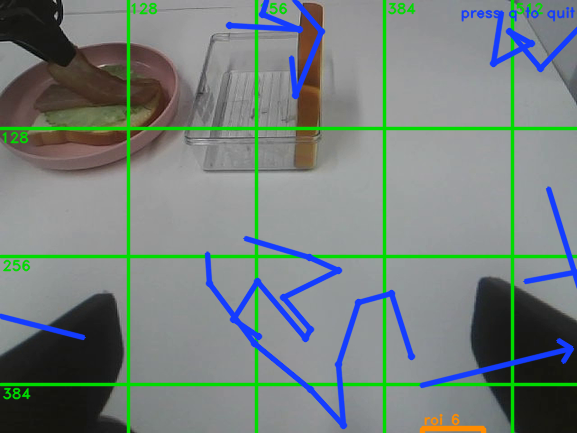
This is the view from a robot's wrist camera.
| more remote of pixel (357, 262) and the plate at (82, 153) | the plate at (82, 153) |
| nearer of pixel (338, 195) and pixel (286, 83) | pixel (338, 195) |
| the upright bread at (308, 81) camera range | 0.392 meters |
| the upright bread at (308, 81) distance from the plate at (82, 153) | 0.219 meters |
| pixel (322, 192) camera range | 0.452 meters |
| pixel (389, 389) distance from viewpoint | 0.338 meters |
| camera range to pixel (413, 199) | 0.441 meters |
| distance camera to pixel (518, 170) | 0.457 meters |
